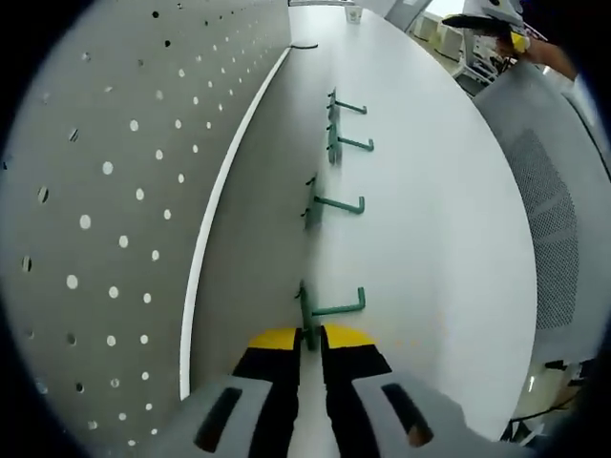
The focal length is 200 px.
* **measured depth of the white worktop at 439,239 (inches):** 5.4
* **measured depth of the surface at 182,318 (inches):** 4.6
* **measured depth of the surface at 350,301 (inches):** 5.0
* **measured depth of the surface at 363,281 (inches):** 5.2
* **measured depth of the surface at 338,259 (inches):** 5.4
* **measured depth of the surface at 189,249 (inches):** 5.0
